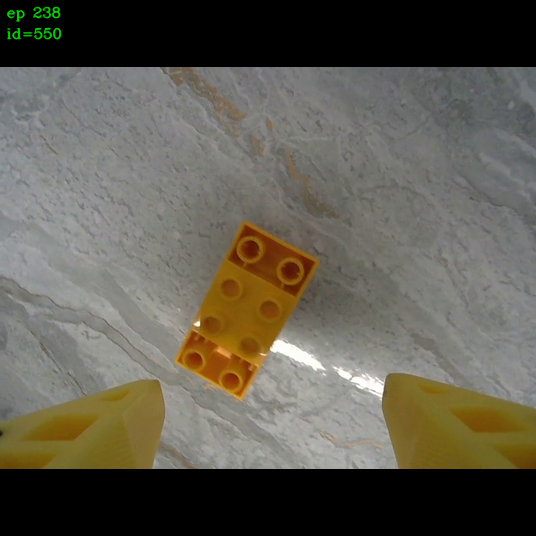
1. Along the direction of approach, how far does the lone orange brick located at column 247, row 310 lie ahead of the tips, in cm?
3.4 cm
